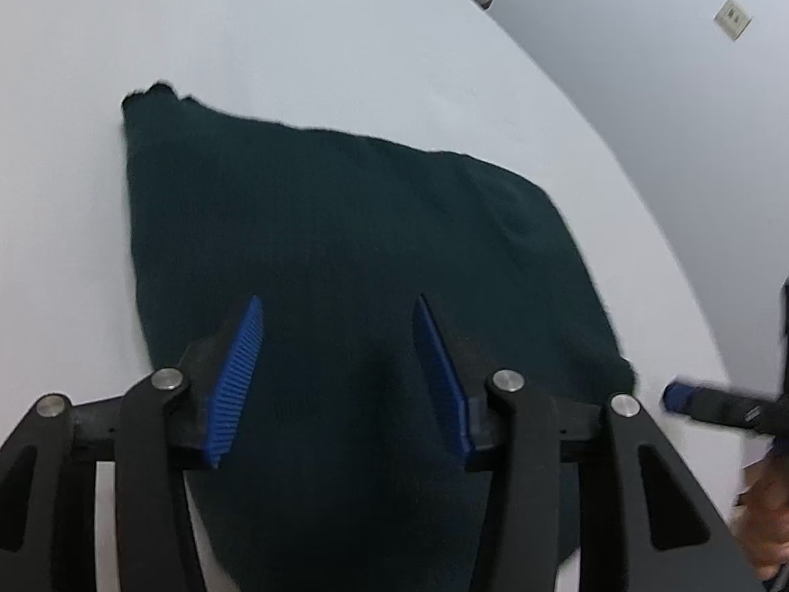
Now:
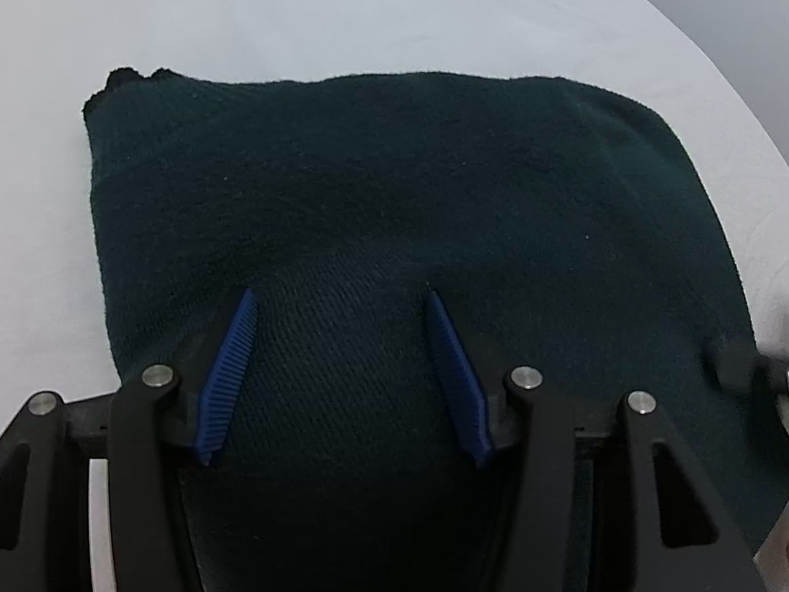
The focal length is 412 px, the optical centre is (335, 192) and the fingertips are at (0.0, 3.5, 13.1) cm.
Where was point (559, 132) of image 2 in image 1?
[465, 199]
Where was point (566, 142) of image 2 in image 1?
[471, 207]
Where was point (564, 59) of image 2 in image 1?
[472, 140]
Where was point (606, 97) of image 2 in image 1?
[499, 174]
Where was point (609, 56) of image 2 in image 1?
[505, 137]
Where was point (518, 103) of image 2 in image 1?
[434, 172]
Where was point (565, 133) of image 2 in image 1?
[469, 200]
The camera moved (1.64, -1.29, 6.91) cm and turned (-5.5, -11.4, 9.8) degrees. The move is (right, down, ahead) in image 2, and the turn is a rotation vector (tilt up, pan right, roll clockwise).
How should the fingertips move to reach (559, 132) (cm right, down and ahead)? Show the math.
Same point in image 1: (465, 199)
Lens distortion: too large to triangulate
Depth ≈ 15.1 cm
Right of the camera ≈ 9.3 cm
Down from the camera ≈ -2.5 cm
From the fingertips = (right, down, depth) - fingertips = (9.3, -2.5, 15.1) - (0.0, 3.5, 13.1) = (9.3, -6.0, 2.0) cm
If I closed now, would that point be between the fingertips? no
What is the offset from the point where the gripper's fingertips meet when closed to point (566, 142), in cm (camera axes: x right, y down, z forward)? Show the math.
Same point in image 1: (471, 207)
Lens distortion: too large to triangulate
Depth ≈ 14.9 cm
Right of the camera ≈ 9.4 cm
Down from the camera ≈ -2.1 cm
From the fingertips = (right, down, depth) - fingertips = (9.4, -2.1, 14.9) - (0.0, 3.5, 13.1) = (9.4, -5.6, 1.8) cm
If I closed now, would that point be between the fingertips? no
